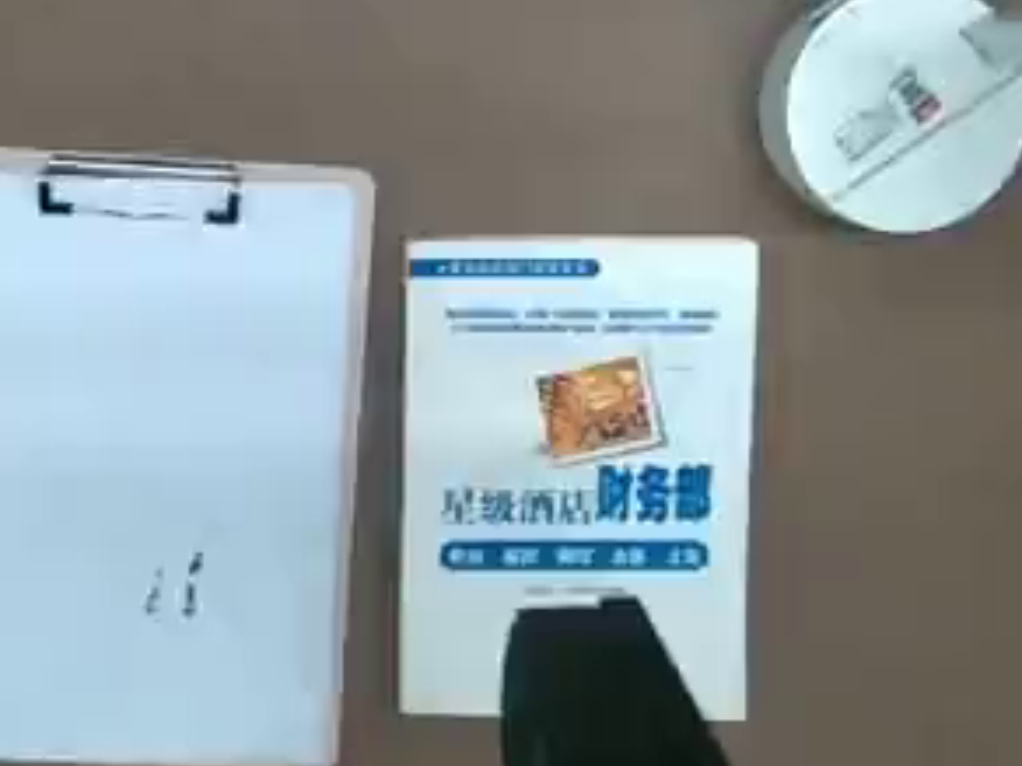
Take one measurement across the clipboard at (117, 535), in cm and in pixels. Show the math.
True size: about 30.6 cm
Edges: (106, 759), (138, 158)
Apparent size = sqrt((138 - 106)^2 + (759 - 158)^2) = 602 px
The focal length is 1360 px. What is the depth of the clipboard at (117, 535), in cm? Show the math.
Distance = focal length * true size / apparent size = 1360 * 30.6 / 602 = 69.1 cm
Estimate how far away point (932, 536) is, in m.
0.685
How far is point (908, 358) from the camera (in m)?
0.673
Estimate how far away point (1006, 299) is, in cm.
67.1
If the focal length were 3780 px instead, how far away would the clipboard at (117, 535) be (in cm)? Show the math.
Distance = focal length * true size / apparent size = 3780 * 30.6 / 602 = 192.1 cm
